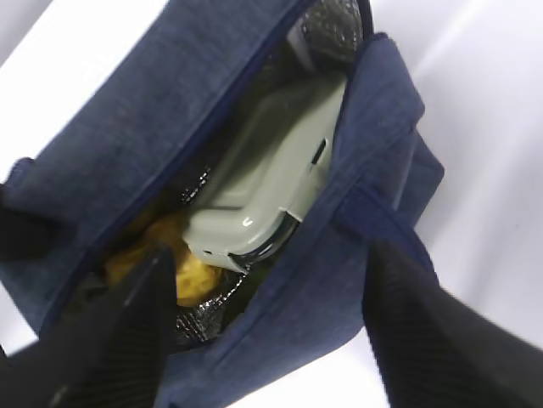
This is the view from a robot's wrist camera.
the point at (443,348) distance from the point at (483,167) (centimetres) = 26.8
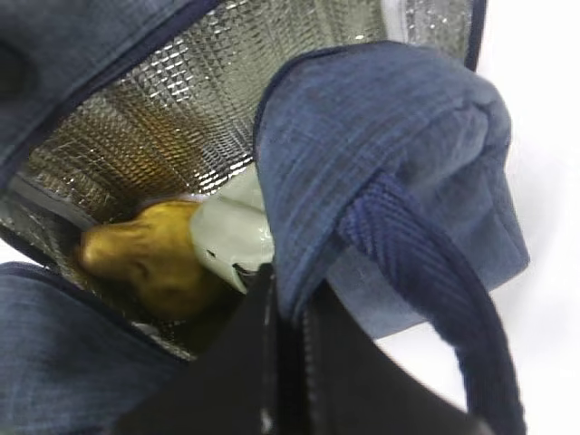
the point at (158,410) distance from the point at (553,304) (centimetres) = 27.1
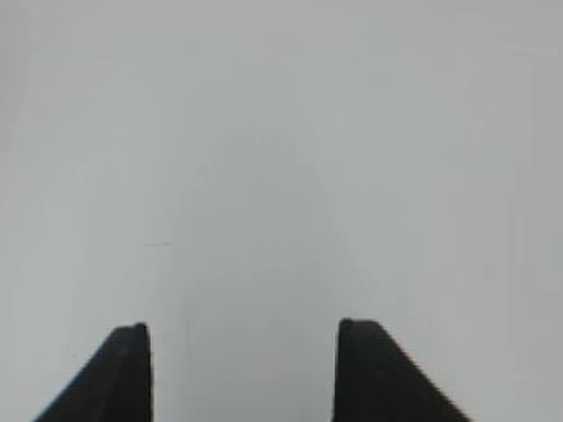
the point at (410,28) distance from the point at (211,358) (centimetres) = 23.5
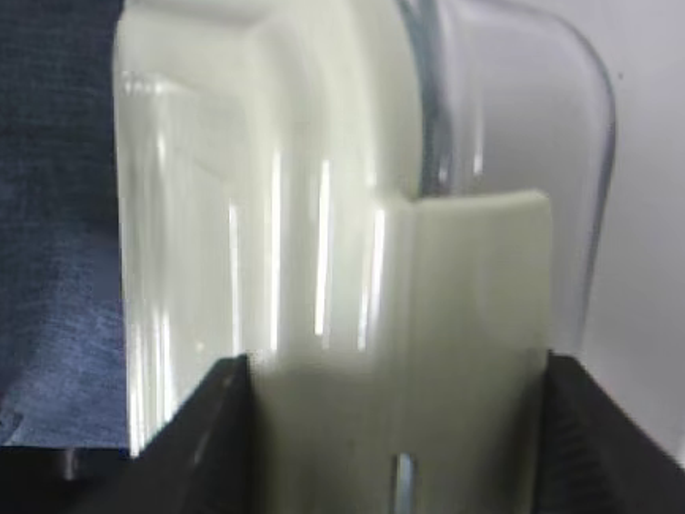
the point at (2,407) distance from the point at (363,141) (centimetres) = 20.2
